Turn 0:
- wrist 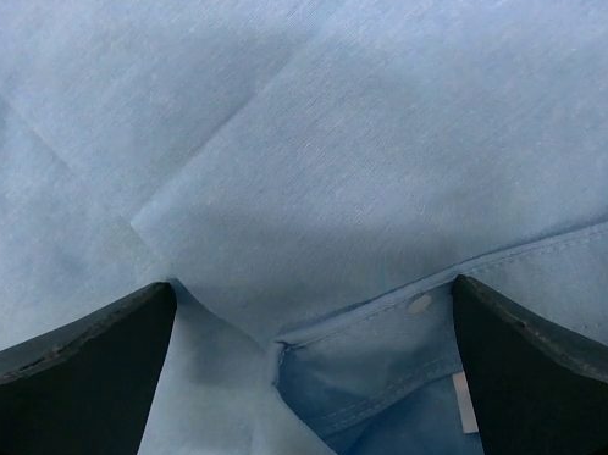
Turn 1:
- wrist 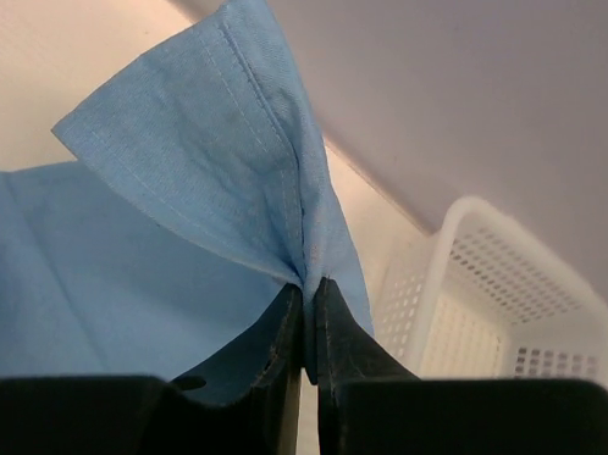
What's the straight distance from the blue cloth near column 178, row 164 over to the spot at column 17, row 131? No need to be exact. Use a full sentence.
From the blue cloth near column 178, row 164 to the spot at column 17, row 131 it is 215mm.
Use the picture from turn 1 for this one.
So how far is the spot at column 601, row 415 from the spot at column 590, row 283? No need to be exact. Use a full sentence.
Between the spot at column 601, row 415 and the spot at column 590, row 283, the distance is 481mm.
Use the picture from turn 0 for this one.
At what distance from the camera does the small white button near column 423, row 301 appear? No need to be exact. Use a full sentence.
The camera is separated from the small white button near column 423, row 301 by 142mm.
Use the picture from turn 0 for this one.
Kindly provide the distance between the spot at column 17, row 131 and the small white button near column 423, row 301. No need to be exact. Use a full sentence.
The real-world distance between the spot at column 17, row 131 and the small white button near column 423, row 301 is approximately 133mm.
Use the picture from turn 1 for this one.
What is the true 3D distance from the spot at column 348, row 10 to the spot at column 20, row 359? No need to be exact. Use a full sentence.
In the real scene, the spot at column 348, row 10 and the spot at column 20, row 359 are separated by 292mm, point to point.
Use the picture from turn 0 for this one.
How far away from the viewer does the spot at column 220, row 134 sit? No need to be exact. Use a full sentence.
The depth of the spot at column 220, row 134 is 141mm.
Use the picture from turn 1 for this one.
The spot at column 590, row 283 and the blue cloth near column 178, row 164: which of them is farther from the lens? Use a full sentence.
Measured from the camera, the farther of the spot at column 590, row 283 and the blue cloth near column 178, row 164 is the spot at column 590, row 283.
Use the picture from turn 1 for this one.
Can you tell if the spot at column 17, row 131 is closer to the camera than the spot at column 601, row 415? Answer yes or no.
no
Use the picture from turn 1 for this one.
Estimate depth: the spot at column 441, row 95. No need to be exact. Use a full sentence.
In camera coordinates, the spot at column 441, row 95 has a depth of 338mm.
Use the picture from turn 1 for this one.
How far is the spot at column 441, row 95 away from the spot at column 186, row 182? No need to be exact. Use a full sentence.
The straight-line distance between the spot at column 441, row 95 and the spot at column 186, row 182 is 248mm.
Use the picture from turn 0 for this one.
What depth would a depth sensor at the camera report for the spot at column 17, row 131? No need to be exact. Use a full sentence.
The distance between the camera and the spot at column 17, row 131 comes out to 150mm.
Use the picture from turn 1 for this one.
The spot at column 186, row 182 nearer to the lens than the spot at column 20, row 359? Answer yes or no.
yes
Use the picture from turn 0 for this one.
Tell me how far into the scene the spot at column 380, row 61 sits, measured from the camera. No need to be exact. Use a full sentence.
The camera is separated from the spot at column 380, row 61 by 133mm.
